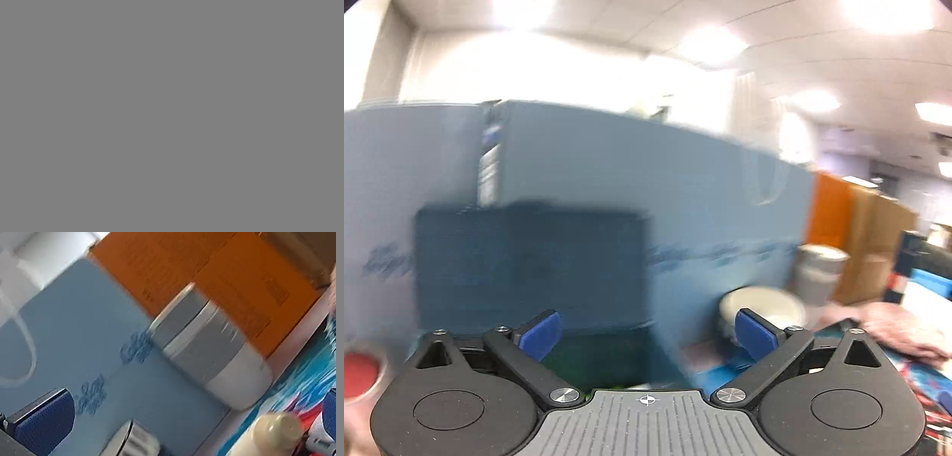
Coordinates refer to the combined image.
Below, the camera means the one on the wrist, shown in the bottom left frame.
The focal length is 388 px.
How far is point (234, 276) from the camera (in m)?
0.529
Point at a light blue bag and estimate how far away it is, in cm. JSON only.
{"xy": [45, 334], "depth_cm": 42.3}
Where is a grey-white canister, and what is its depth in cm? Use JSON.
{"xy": [211, 354], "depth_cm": 40.0}
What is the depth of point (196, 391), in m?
0.454
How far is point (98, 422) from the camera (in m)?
0.410
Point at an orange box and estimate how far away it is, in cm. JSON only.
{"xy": [200, 246], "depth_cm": 53.1}
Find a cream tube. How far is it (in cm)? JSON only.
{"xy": [262, 448], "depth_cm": 24.2}
